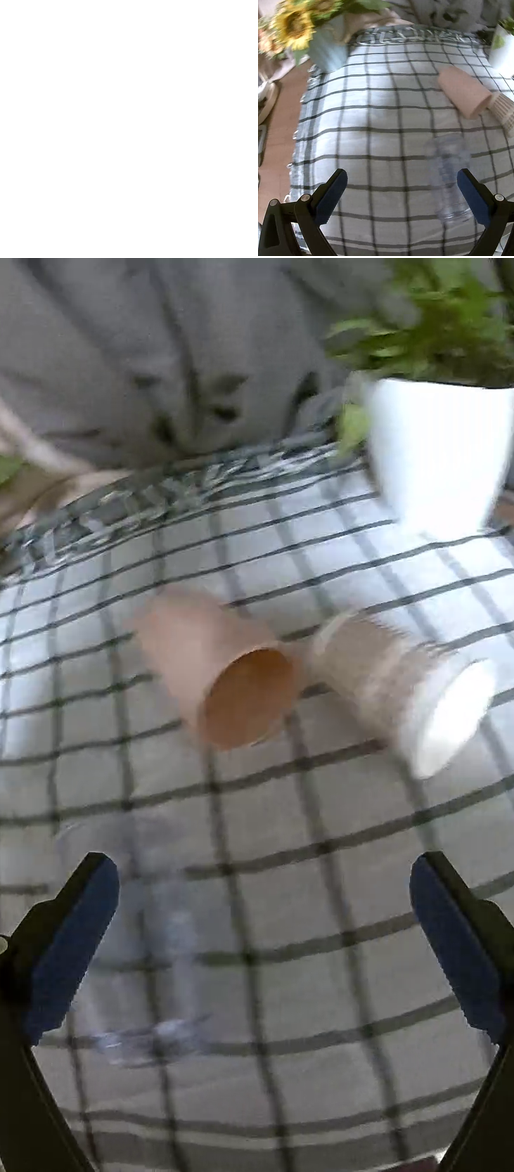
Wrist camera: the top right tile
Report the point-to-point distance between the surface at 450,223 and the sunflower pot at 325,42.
Around 46.1 centimetres
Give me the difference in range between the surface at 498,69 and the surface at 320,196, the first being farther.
Around 22.0 centimetres
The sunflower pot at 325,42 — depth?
Around 25.6 centimetres
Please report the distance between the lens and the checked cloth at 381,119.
Around 26.3 centimetres
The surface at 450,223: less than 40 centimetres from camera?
Yes
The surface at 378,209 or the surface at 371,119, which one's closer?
The surface at 378,209
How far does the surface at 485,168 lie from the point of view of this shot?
Around 19.3 centimetres
